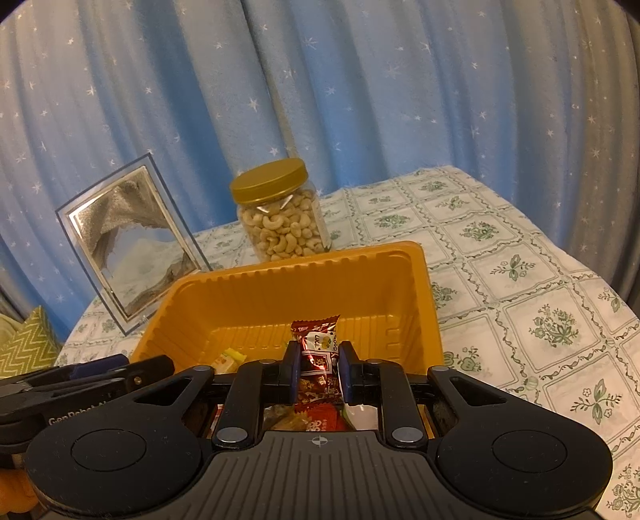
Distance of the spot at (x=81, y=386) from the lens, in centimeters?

Roughly 10.5 centimetres.

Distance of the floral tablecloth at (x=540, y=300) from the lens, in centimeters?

Roughly 23.6 centimetres.

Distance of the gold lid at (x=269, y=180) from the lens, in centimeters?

Roughly 31.1 centimetres.

